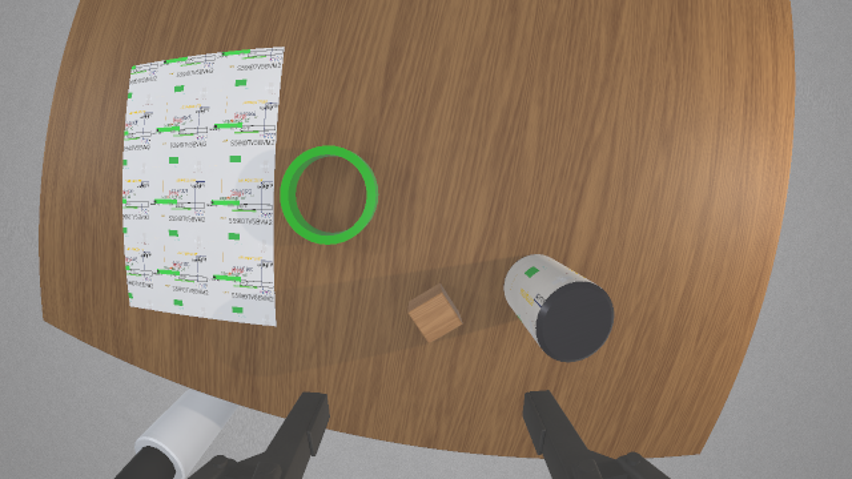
Measured along the approach axis, the fingertips are short of the cube by 21.8 centimeters.
The side offset from the fingertips to the spot at pixel (x=386, y=149) works out to 3.7 centimeters left.
Along the gripper's pointing direction, the can lies ahead of the fingertips by 13.5 centimeters.
Depth-wise, along the approach, the sheet of paper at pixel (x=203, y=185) lies in front of the fingers by 25.4 centimeters.
To land the fingertips on the spot at pixel (x=543, y=188), translate the gripper 12.0 centimeters right, 7.3 centimeters up and 26.0 centimeters forward.
For a straight-on approach to the sheet of paper, shift the end effector 23.9 centimeters left and 8.0 centimeters up.
Aligning the claw with the roll of tape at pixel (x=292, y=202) in the gripper frame takes 12.9 centimeters left and 6.0 centimeters up.
